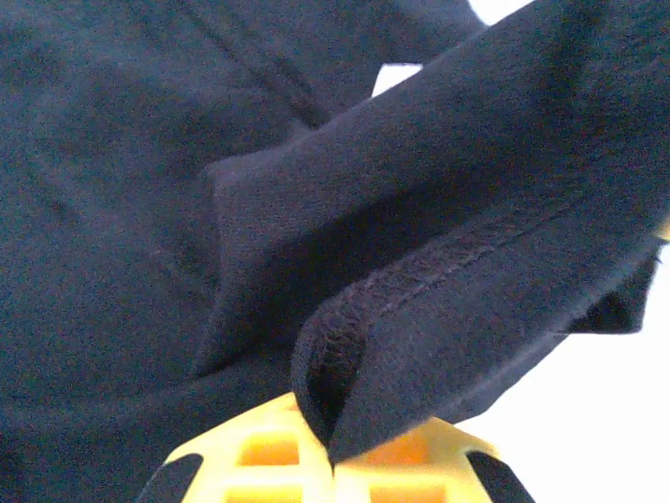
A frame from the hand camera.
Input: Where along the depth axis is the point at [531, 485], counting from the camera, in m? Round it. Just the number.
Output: 0.16
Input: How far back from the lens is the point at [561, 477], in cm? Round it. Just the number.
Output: 17
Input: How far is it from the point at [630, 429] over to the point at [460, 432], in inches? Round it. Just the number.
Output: 7
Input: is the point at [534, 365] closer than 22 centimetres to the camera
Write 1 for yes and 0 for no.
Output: 1
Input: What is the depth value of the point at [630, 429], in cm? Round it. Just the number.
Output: 18
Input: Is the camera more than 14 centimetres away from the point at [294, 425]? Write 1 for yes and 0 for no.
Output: 0
